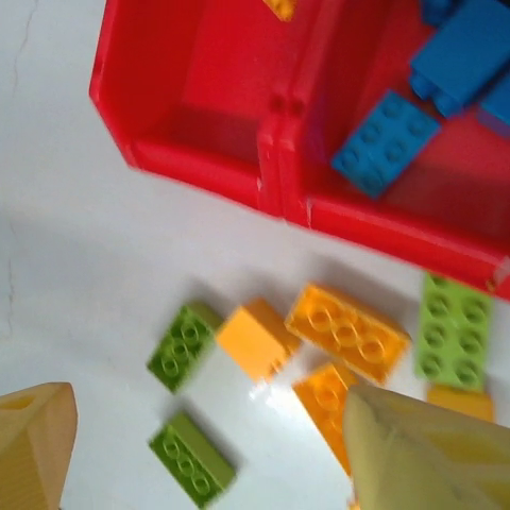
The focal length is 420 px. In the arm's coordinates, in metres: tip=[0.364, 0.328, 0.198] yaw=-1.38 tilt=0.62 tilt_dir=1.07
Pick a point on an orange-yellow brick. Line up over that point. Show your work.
Orange-yellow brick: pixel (337, 323)
Where the gripper would land: (355, 287)
Gap right in the picture ≈ -0.006 m
Gap up in the picture ≈ -0.019 m
Picture right, in the arm's axes = (cos(yaw), sin(yaw)) = (cos(-1.38), sin(-1.38)) = (0.190, -0.982)
Picture up, in the arm's axes = (-sin(yaw), cos(yaw)) = (0.982, 0.190)
Move = gap right × picture right + gap up × picture up = -0.006 × (0.190, -0.982) + (-0.019) × (0.982, 0.190) = (-0.020, 0.002) m
New position = tip + move = (0.364, 0.328) + (-0.020, 0.002) = (0.344, 0.330) m
Distance to move = √((-0.020)² + 0.002²) = 0.02010 m
Lined up before the move (within 0.02 m)? 0.02010 ≥ 0.02, so no
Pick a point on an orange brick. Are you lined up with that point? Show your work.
Orange brick: pixel (254, 337)
Where the gripper would land: (355, 287)
Gap right in the picture ≈ -0.054 m
Gap up in the picture ≈ -0.031 m
Picture right, in the arm's axes = (cos(yaw), sin(yaw)) = (cos(-1.38), sin(-1.38)) = (0.190, -0.982)
Picture up, in the arm's axes = (-sin(yaw), cos(yaw)) = (0.982, 0.190)
Move = gap right × picture right + gap up × picture up = -0.054 × (0.190, -0.982) + (-0.031) × (0.982, 0.190) = (-0.041, 0.047) m
New position = tip + move = (0.364, 0.328) + (-0.041, 0.047) = (0.323, 0.375) m
Distance to move = √((-0.041)² + 0.047²) = 0.062 m
Lined up (within 0.02 m)? 0.062 ≥ 0.02, so no
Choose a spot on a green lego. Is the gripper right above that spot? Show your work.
Green lego: pixel (455, 310)
Where the gripper would land: (355, 287)
Gap right in the picture ≈ 0.053 m
Gap up in the picture ≈ -0.005 m
Picture right, in the arm's axes = (cos(yaw), sin(yaw)) = (cos(-1.38), sin(-1.38)) = (0.190, -0.982)
Picture up, in the arm's axes = (-sin(yaw), cos(yaw)) = (0.982, 0.190)
Move = gap right × picture right + gap up × picture up = 0.053 × (0.190, -0.982) + (-0.005) × (0.982, 0.190) = (0.005, -0.053) m
New position = tip + move = (0.364, 0.328) + (0.005, -0.053) = (0.369, 0.275) m
Distance to move = √(0.005² + (-0.053)²) = 0.053 m
Lined up (within 0.02 m)? 0.053 ≥ 0.02, so no
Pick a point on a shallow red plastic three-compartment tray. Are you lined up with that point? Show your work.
Shallow red plastic three-compartment tray: pixel (221, 98)
Where the gripper would land: (355, 287)
Gap right in the picture ≈ -0.089 m
Gap up in the picture ≈ 0.122 m
Picture right, in the arm's axes = (cos(yaw), sin(yaw)) = (cos(-1.38), sin(-1.38)) = (0.190, -0.982)
Picture up, in the arm's axes = (-sin(yaw), cos(yaw)) = (0.982, 0.190)
Move = gap right × picture right + gap up × picture up = -0.089 × (0.190, -0.982) + 0.122 × (0.982, 0.190) = (0.103, 0.111) m
New position = tip + move = (0.364, 0.328) + (0.103, 0.111) = (0.467, 0.439) m
Distance to move = √(0.103² + 0.111²) = 0.151 m
Lined up (within 0.02 m)? 0.151 ≥ 0.02, so no
